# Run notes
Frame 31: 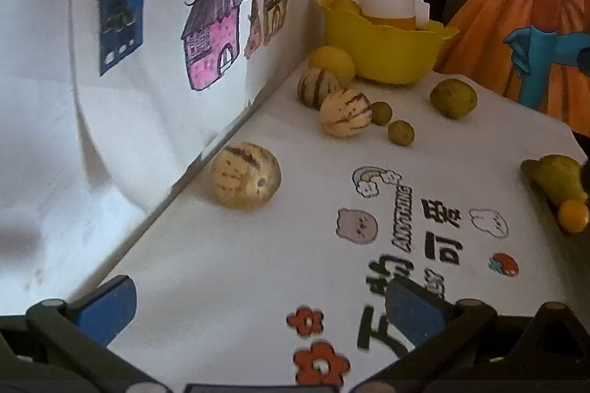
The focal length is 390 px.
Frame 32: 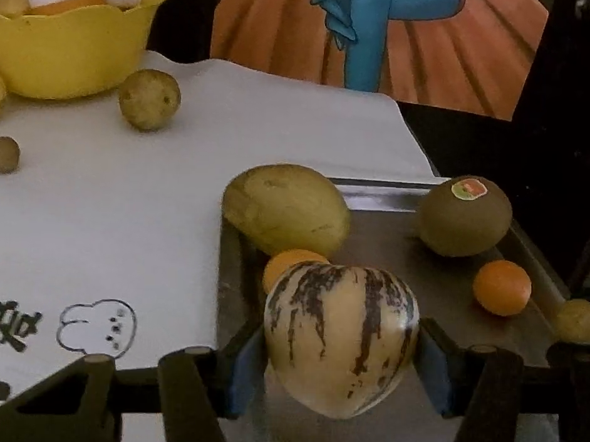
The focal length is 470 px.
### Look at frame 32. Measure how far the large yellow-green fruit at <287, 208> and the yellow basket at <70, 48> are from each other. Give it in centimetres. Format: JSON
{"answer_cm": 27.2}

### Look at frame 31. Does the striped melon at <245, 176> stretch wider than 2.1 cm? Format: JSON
{"answer": true}

